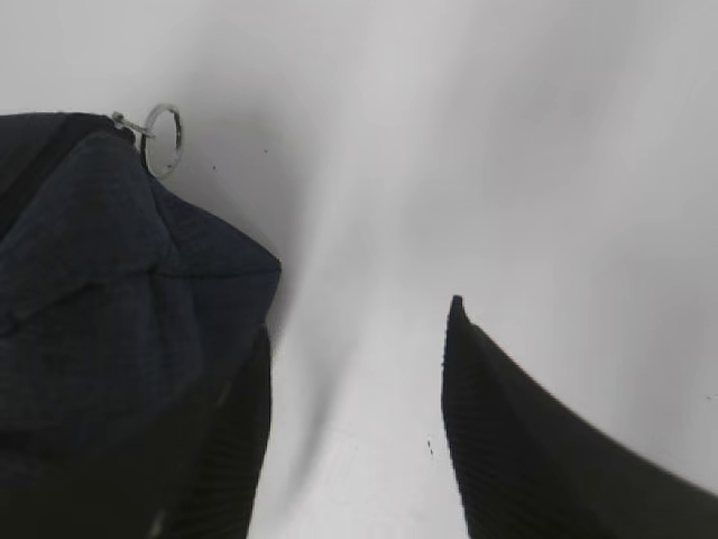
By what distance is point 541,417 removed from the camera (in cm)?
8.3

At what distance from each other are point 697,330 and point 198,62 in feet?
0.953

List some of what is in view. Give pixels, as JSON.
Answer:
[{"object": "bag", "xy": [101, 281]}]

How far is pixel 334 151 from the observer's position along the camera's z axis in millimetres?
292

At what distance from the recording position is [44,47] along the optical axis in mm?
325

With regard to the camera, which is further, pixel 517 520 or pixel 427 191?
pixel 427 191

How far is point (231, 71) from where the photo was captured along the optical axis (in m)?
0.305

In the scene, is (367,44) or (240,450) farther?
(367,44)

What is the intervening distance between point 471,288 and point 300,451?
122mm

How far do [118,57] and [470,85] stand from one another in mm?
199

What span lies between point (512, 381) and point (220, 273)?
0.199 meters

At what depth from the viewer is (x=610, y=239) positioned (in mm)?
269

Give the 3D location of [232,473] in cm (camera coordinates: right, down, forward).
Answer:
(-2.1, 3.6, 8.9)

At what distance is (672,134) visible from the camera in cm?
26.8

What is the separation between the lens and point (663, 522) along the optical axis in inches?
2.25

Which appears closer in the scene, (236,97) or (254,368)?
(254,368)

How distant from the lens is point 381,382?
28.0cm

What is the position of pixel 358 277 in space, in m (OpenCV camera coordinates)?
(-0.002, 0.015, 0.285)
